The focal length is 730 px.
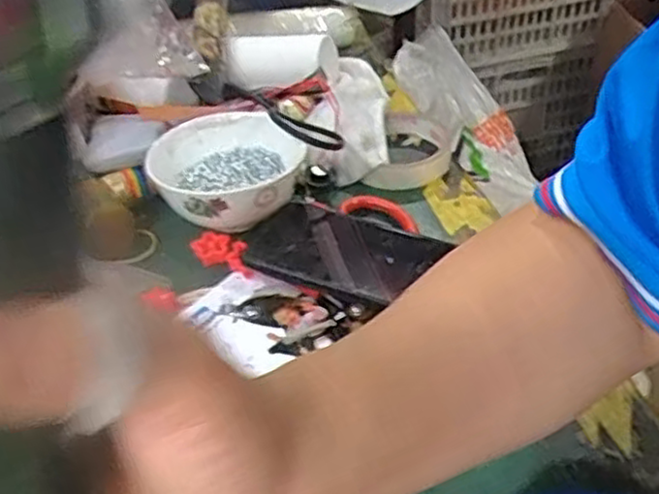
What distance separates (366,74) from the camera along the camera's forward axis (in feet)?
2.158

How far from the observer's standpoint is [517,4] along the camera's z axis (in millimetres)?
1434

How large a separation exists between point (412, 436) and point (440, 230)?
31.3cm

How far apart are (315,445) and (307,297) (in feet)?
0.895

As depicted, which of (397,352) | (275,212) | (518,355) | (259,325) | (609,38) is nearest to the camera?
(397,352)

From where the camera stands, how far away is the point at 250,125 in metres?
0.554

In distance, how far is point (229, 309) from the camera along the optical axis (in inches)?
18.41

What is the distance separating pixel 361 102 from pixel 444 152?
9.6 centimetres

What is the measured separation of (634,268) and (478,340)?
70 millimetres

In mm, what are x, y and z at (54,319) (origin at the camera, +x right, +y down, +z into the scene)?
(-49, 13, 128)

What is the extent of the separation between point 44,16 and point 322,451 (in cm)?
13.0

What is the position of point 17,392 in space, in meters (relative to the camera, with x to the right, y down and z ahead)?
(-0.053, 0.025, 0.120)

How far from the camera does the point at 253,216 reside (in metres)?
0.498

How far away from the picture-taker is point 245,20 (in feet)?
2.309

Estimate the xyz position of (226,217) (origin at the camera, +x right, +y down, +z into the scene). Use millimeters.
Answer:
(-70, -20, 489)

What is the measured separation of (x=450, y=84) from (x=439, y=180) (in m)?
0.463

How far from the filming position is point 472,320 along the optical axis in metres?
0.262

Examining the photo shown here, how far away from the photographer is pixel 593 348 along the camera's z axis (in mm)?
295

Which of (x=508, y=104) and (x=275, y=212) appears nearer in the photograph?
(x=275, y=212)

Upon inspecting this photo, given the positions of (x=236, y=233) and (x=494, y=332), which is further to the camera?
(x=236, y=233)

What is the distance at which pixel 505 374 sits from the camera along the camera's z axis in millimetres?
259

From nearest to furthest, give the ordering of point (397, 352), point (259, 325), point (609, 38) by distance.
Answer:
point (397, 352) < point (259, 325) < point (609, 38)
